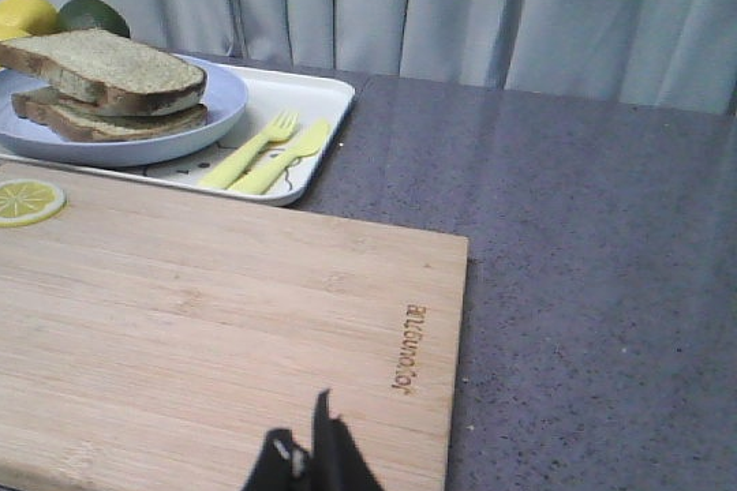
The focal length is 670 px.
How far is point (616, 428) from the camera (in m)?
0.32
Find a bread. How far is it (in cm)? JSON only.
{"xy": [111, 71], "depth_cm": 52.2}
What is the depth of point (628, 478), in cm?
29.9
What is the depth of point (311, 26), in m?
0.74
